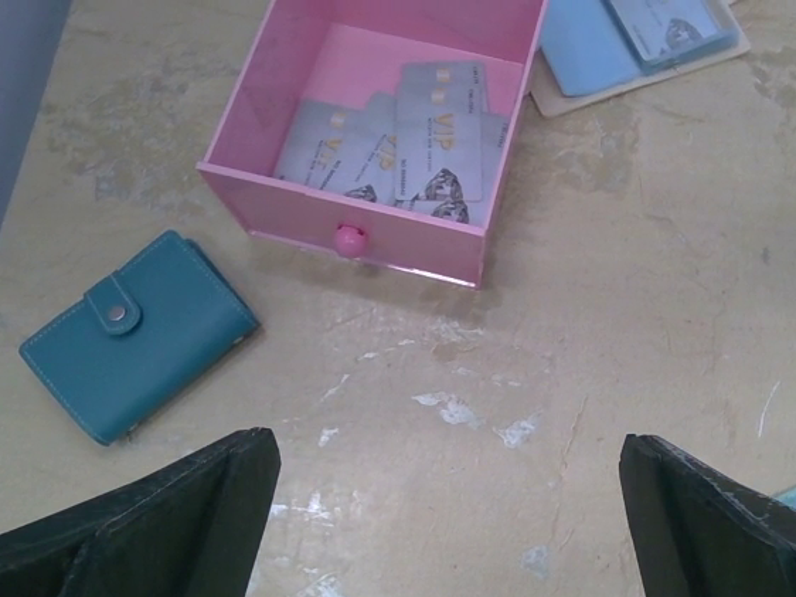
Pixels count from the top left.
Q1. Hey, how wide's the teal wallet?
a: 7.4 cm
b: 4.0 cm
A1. a

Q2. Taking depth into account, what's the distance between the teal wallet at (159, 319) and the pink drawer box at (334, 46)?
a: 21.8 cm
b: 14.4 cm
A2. a

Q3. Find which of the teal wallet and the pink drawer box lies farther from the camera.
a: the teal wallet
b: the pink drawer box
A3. b

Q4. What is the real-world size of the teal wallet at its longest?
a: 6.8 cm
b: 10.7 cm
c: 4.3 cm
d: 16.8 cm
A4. b

